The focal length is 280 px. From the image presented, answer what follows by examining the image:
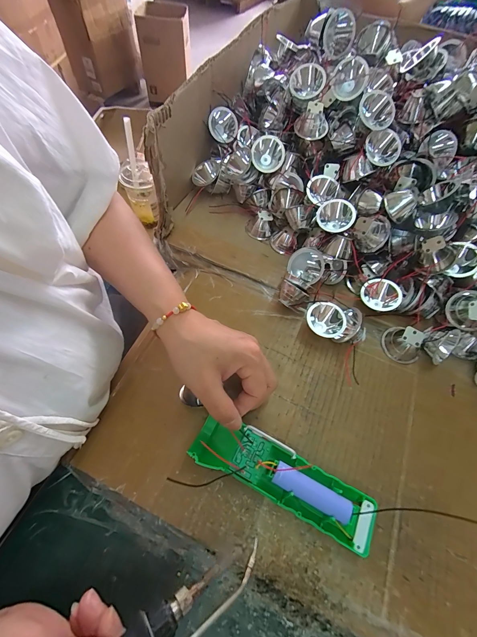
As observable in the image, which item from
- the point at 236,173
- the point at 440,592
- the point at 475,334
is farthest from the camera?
the point at 236,173

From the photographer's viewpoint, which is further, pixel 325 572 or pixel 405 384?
pixel 405 384

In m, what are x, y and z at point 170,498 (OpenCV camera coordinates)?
(-0.059, 0.156, 0.241)

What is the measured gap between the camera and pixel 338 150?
1.136ft

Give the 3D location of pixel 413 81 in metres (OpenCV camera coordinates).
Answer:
(0.204, -0.276, 0.324)

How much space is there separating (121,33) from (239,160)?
1.430 m

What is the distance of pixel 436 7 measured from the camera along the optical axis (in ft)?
2.199

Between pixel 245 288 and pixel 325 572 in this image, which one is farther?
pixel 245 288

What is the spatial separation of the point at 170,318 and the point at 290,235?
21.0 cm

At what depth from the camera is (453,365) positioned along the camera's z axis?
302 mm

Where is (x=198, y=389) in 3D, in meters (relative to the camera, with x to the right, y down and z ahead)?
(-0.032, 0.057, 0.223)

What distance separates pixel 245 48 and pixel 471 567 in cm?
59.1

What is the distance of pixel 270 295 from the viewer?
0.349 meters

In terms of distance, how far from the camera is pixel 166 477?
249 mm

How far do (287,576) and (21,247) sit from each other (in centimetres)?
29.5

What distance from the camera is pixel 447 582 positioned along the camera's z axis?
0.214 m

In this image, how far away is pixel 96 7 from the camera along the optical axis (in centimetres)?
107.3

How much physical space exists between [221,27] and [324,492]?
7.921ft

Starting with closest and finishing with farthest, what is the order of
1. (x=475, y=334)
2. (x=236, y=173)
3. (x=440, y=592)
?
(x=440, y=592)
(x=475, y=334)
(x=236, y=173)

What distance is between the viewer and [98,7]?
42.02 inches

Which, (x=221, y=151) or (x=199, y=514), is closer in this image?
(x=199, y=514)

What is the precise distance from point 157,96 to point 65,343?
67.12 inches

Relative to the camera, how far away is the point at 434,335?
29.6 centimetres
